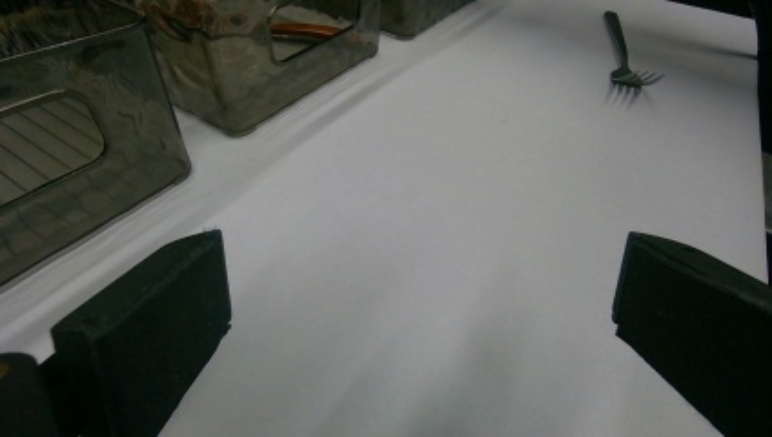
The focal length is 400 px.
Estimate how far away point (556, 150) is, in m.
0.246
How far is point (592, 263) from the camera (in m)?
0.187
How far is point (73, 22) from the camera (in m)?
0.191
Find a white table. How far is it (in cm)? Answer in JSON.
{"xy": [437, 226], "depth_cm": 19.7}
